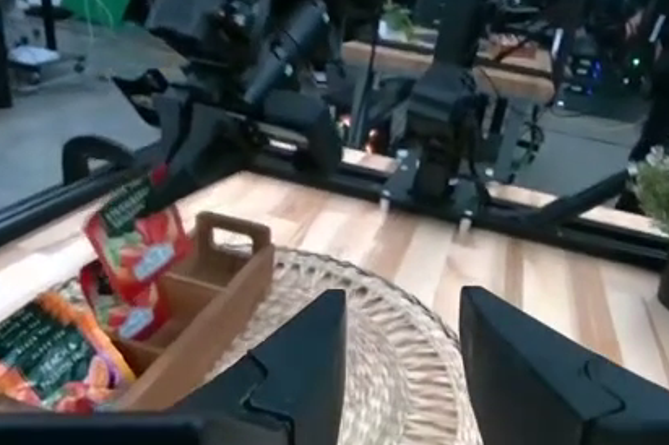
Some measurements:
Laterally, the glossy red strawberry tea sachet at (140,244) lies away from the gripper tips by 0.158 meters to the left.
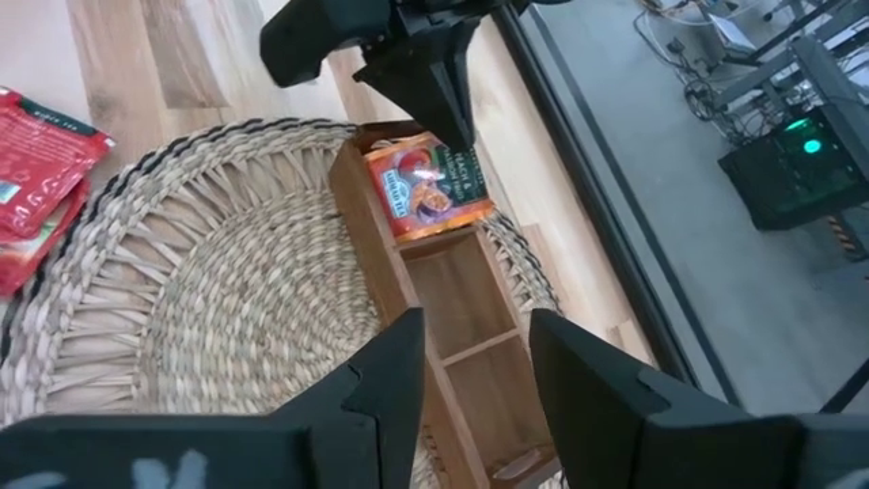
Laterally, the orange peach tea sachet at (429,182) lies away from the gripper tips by 0.016 meters to the left.
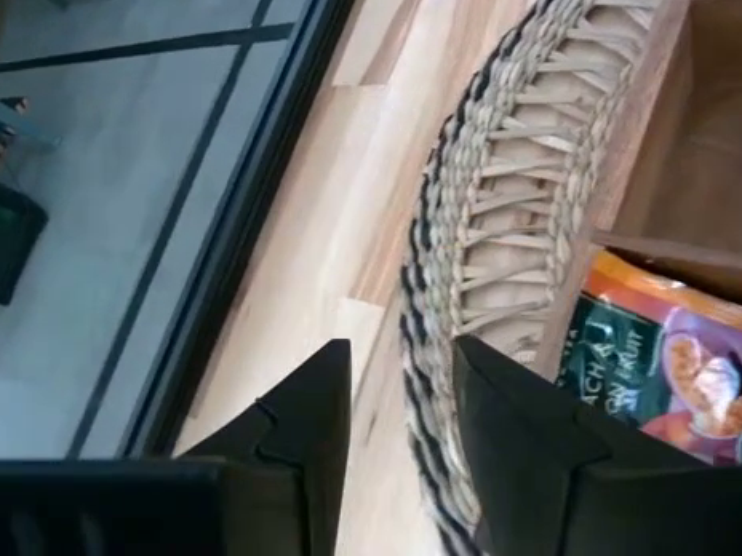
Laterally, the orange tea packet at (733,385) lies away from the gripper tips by 0.081 meters to the right.
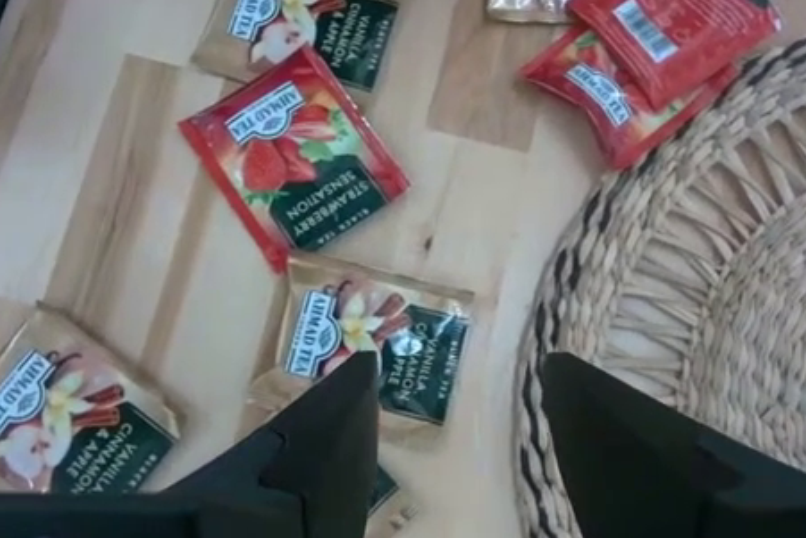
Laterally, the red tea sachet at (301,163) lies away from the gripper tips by 0.054 meters to the left.
